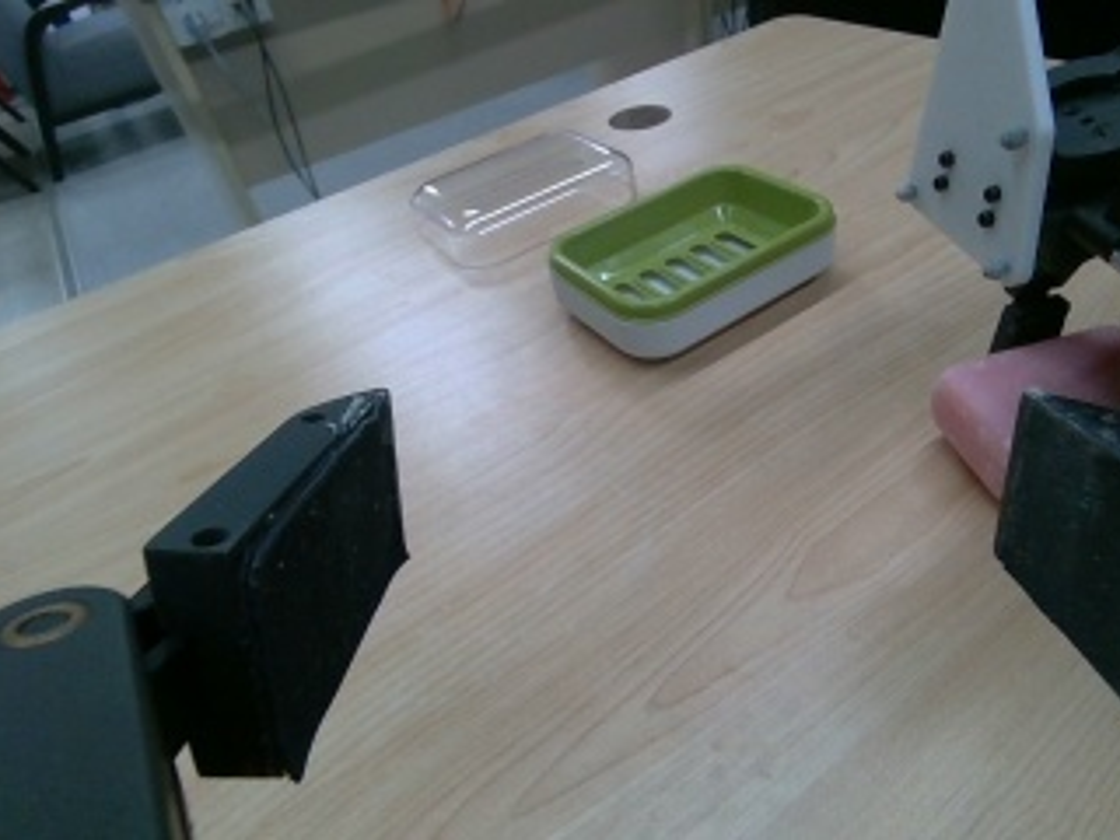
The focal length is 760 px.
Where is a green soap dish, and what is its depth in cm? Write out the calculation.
Position in the image: (666, 271)
Opposite edges: (574, 314), (826, 200)
Size in the image = √((826 - 574)² + (314 - 200)²) = 277 px
True size ≈ 13.8 cm
Distance = focal length · true size / size in the image = 760 · 13.8 / 277 = 37.9 cm
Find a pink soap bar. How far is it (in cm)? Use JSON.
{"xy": [1090, 365], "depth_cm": 27.0}
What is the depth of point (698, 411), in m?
0.332
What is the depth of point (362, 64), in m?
1.402
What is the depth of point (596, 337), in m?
0.382
